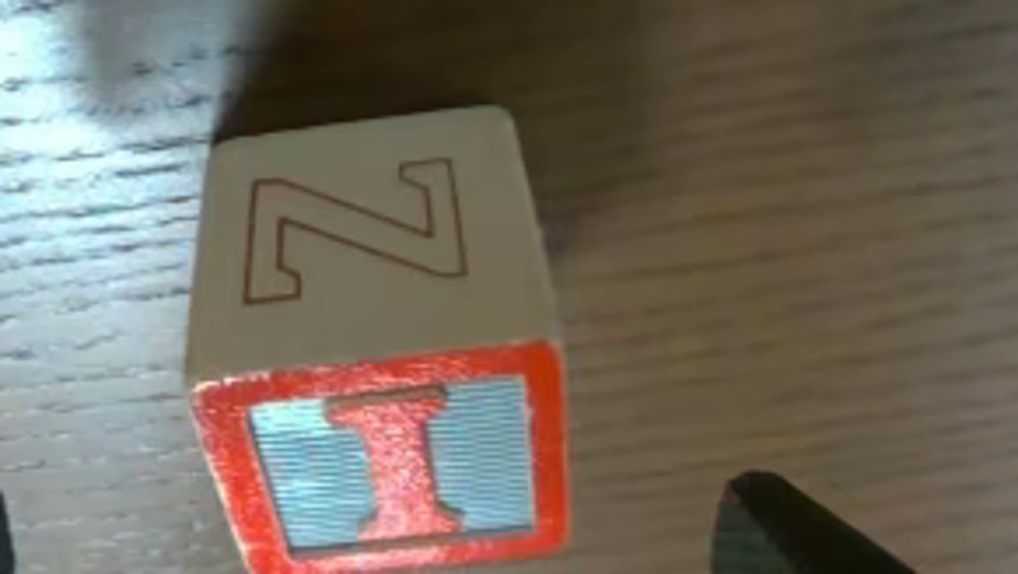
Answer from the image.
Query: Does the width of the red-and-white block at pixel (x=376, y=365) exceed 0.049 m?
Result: Nope.
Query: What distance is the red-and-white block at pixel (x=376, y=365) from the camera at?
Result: About 3.4 in.
